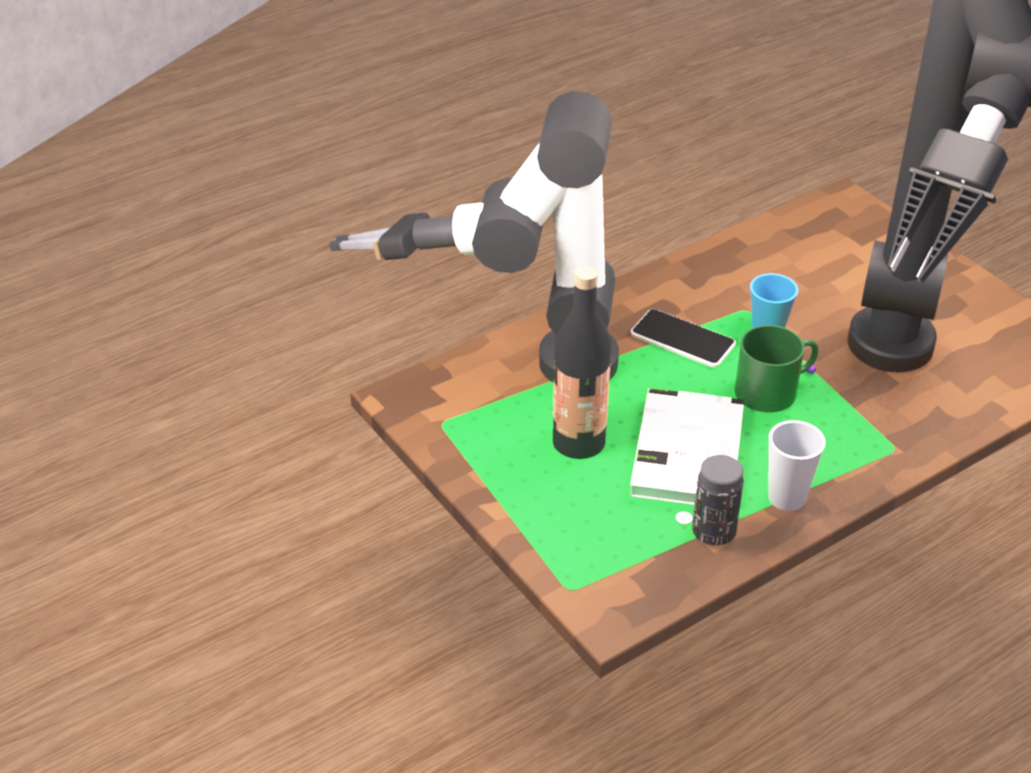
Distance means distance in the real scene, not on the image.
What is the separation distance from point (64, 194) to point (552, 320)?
2.07 meters

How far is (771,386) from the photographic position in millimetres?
2209

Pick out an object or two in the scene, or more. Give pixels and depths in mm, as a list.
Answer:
- cup (771,300): 2387 mm
- phone (683,337): 2356 mm

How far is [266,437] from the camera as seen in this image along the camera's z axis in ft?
10.51

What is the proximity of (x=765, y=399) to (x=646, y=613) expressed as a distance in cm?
42.6

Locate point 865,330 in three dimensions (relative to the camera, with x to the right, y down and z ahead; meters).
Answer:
(0.529, -0.085, 2.332)

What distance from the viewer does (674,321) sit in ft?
7.83

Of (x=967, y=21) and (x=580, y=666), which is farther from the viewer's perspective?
(x=580, y=666)

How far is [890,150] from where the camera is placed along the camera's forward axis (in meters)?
4.02

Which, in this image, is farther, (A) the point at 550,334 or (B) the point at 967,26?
(A) the point at 550,334

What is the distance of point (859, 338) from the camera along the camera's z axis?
2.32m

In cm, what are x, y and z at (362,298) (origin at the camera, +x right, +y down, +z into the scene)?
(-35.3, -20.3, 355.3)

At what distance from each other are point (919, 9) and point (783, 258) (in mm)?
2398

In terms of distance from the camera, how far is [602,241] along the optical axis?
7.079 ft

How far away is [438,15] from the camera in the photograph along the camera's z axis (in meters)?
4.56

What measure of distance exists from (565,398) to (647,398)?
7.00 inches

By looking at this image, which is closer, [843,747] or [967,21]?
[967,21]

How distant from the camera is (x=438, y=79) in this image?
4.29m
